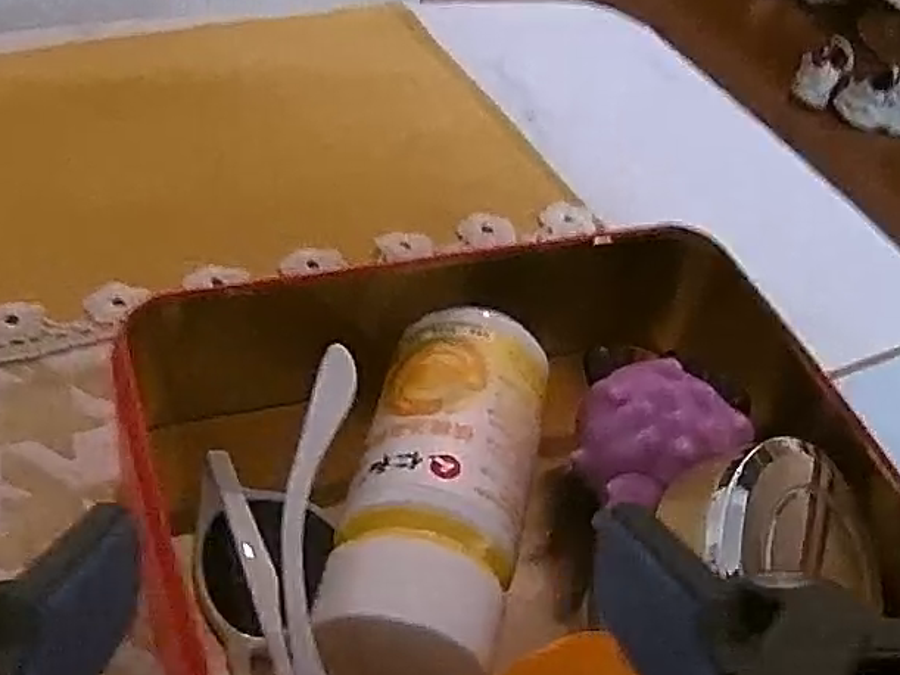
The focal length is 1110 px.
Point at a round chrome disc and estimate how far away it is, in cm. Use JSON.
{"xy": [779, 510], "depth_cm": 25.5}
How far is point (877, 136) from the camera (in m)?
1.988
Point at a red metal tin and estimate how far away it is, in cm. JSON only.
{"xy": [146, 459], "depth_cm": 24.3}
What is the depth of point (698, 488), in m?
0.255
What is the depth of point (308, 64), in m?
0.492
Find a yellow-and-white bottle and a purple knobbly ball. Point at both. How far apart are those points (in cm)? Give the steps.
Yellow-and-white bottle: at (441, 475), depth ~ 26.1 cm
Purple knobbly ball: at (656, 422), depth ~ 28.6 cm
Gap in the image plane ~ 6.0 cm
Depth gap = 28.6 - 26.1 = 2.5 cm
Distance = sqrt(gap in the image plane**2 + depth gap**2) = sqrt(6.0**2 + 2.5**2) = 6.5 cm
